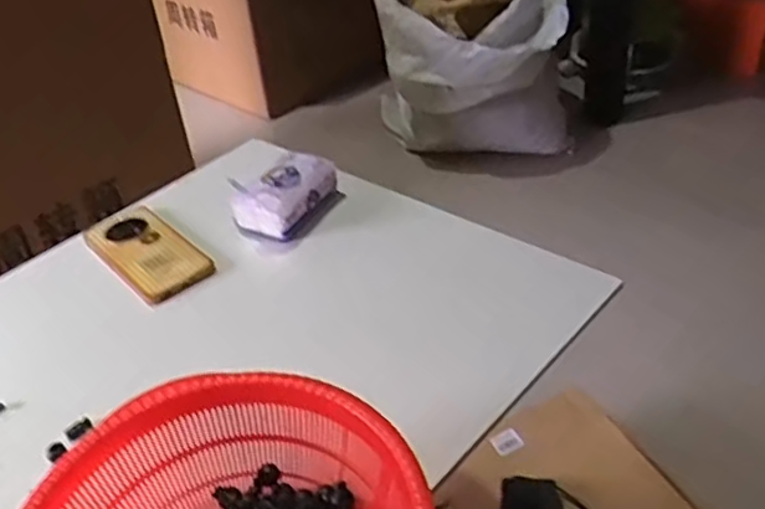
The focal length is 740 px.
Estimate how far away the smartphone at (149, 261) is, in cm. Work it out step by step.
Opposite edges: (112, 216), (188, 288)
Actual size across the view ≈ 11.0 cm
Apparent size = sqrt((188 - 112)^2 + (288 - 216)^2) = 105 px
Depth = focal length * actual size / apparent size = 740 * 11.0 / 105 = 77.5 cm
